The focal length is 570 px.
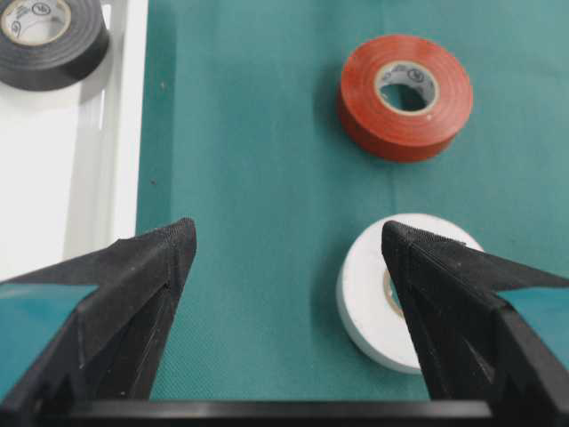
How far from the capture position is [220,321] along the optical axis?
274 mm

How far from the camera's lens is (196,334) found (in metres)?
0.271

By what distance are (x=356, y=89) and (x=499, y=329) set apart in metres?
0.238

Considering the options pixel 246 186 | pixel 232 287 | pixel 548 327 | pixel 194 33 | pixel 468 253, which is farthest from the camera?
pixel 194 33

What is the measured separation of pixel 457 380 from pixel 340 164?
204 mm

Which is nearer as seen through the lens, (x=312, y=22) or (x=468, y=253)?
(x=468, y=253)

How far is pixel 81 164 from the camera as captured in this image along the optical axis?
11.86 inches

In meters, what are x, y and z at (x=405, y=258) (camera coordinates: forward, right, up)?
(0.145, 0.034, -0.013)

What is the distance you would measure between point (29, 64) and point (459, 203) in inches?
9.65

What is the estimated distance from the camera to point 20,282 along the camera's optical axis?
0.108m

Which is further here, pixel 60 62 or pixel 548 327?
pixel 60 62

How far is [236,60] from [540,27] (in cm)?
20.3

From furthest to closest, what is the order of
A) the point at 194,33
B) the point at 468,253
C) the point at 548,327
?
the point at 194,33, the point at 468,253, the point at 548,327

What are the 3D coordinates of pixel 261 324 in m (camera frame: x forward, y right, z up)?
(0.276, -0.006, -0.056)

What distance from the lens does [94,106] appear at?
31.6 centimetres

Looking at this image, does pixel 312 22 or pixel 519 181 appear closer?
pixel 519 181

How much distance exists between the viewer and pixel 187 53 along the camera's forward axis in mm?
337

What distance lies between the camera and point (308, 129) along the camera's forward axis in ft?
1.060

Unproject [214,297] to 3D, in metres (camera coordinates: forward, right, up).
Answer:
(0.279, -0.030, -0.043)

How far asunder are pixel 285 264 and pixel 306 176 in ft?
0.172

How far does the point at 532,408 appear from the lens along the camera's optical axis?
8.2cm

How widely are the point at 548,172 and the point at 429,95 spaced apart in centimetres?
8.2

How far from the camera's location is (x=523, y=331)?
8.7 centimetres
